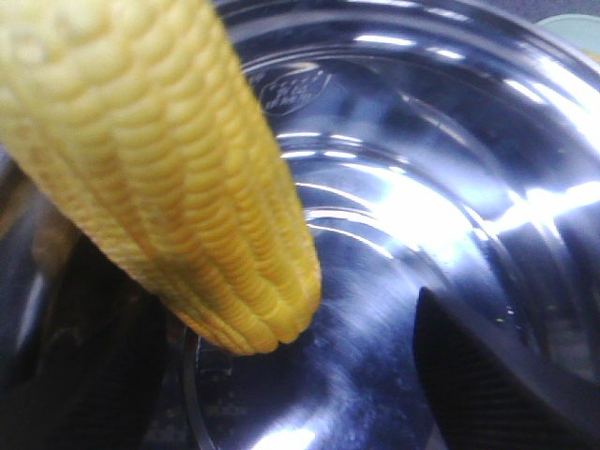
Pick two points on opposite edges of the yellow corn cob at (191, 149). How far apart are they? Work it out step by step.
Actual span ≈ 4.2 cm
Endpoints: (61, 210), (262, 117)
Span in pixels = sqrt((262 - 61)^2 + (210 - 117)^2) = 221 px
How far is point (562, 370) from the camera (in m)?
0.082
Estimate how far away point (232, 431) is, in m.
0.168
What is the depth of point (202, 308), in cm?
11.6
